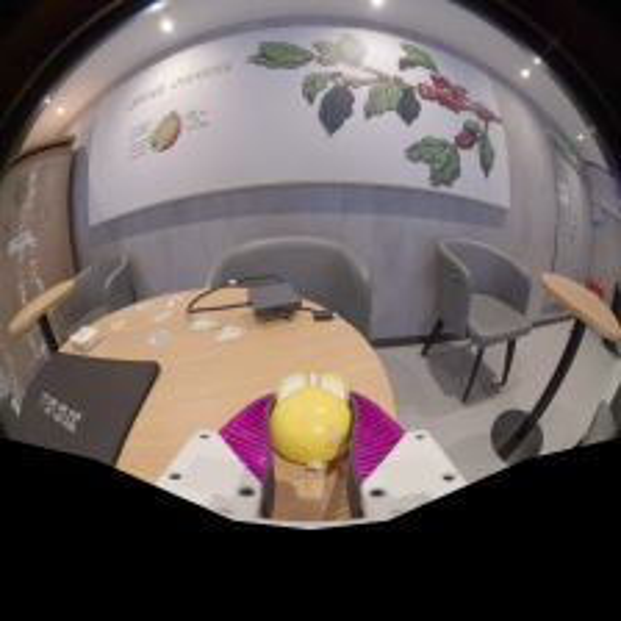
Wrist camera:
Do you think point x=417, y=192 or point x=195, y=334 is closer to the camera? Point x=195, y=334
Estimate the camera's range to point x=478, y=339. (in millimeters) ~955 mm
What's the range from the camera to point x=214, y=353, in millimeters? ~281 mm
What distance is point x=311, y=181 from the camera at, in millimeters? ~1118 mm
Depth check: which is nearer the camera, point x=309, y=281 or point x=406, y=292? Point x=309, y=281
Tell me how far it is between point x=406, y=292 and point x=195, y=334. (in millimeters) ~1400 mm
